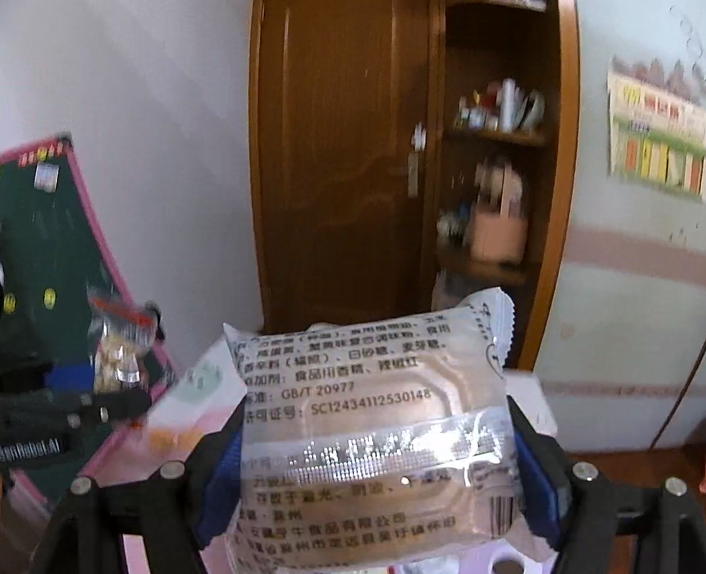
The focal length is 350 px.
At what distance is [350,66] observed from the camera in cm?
135.3

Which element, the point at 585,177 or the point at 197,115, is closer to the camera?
the point at 585,177

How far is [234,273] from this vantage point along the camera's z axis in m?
1.629

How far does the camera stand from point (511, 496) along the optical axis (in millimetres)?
73

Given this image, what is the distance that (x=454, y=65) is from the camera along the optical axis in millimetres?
1224

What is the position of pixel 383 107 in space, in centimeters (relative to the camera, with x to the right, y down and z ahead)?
(12.4, -79.5, 139.4)

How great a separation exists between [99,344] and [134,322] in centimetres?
3.7

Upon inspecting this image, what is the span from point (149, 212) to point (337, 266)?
0.963 m

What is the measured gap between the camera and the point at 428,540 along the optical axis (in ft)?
0.228

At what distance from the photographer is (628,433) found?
994 millimetres

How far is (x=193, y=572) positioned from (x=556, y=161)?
96.2 cm

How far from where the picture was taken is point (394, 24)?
1223 mm

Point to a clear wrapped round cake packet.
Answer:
(371, 426)

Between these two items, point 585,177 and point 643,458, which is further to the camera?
point 643,458

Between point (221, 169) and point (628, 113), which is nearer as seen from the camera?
point (628, 113)

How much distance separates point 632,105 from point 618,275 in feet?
1.657

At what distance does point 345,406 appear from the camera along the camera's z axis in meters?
0.089

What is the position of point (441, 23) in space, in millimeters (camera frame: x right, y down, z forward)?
(353, -1147, 1154)
